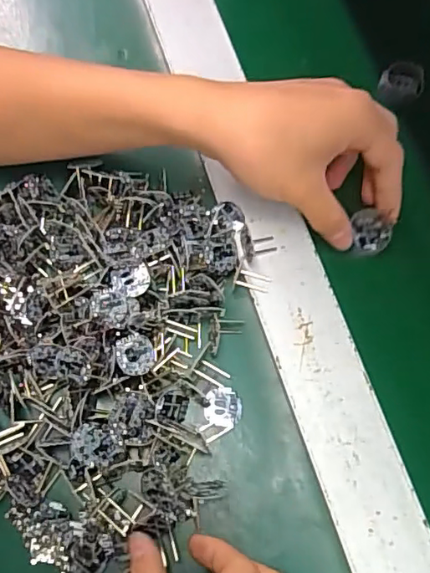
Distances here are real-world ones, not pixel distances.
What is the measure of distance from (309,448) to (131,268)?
151 mm

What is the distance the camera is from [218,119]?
31.1cm

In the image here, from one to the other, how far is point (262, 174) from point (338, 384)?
0.133 meters

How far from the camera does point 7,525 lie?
0.290 meters

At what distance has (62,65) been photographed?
324 mm

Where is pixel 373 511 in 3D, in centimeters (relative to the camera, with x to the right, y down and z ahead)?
(8.8, 13.0, 30.7)

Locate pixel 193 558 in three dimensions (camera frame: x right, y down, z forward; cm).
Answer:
(-1.3, 15.4, 28.7)

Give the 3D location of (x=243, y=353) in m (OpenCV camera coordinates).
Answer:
(0.016, 0.045, 0.340)

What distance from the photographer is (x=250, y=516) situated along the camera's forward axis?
30.1 centimetres

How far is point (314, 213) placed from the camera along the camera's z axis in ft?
1.158

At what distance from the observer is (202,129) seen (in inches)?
12.38

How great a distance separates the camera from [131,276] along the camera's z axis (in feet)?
1.068

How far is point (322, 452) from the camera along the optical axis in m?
0.318

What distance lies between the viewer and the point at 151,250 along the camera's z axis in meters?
0.335

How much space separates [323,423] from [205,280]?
0.110 metres
